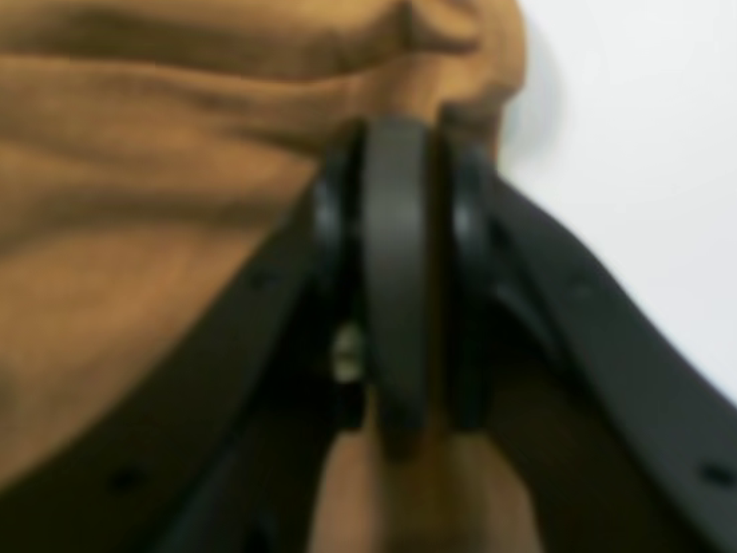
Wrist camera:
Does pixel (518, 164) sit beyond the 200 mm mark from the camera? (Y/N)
N.

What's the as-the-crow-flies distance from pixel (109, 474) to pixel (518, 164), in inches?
I get 3.1 in.

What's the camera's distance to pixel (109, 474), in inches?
I'd say 2.4 in.

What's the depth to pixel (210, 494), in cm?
I'd say 6.2 cm.

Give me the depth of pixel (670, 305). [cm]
Around 12.0 cm.

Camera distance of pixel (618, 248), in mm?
Approximately 118 mm.

